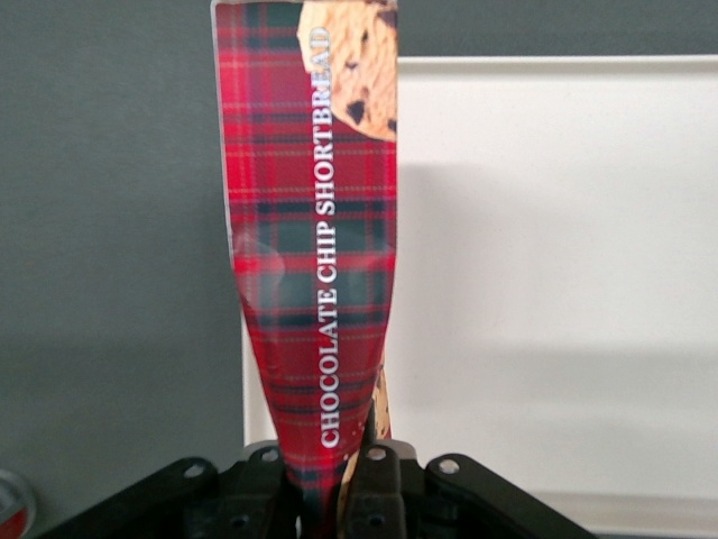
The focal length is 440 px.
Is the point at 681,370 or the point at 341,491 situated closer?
the point at 341,491

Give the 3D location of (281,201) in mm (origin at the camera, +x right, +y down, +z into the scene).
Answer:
(-19, -17, 103)

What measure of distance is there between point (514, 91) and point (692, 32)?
0.332ft

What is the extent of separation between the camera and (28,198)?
27.0 cm

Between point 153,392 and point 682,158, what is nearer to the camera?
point 682,158

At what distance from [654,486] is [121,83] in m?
0.41

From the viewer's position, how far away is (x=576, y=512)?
27.4 centimetres

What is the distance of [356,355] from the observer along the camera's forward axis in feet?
0.35

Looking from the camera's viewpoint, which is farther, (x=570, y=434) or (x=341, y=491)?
(x=570, y=434)

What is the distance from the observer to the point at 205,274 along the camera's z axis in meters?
0.27

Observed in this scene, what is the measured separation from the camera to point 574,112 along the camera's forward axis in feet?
0.82

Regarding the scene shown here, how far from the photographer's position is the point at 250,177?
4.00 inches

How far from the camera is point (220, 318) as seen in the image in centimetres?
27.3

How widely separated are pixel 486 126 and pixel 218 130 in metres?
0.16

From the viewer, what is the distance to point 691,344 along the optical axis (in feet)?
0.85

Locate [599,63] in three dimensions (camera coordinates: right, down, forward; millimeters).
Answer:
(134, -120, 244)

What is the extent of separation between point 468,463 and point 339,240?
0.210ft

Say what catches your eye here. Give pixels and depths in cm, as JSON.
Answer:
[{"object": "tray", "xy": [561, 282], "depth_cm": 26.1}, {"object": "box", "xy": [315, 225], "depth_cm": 10.3}]
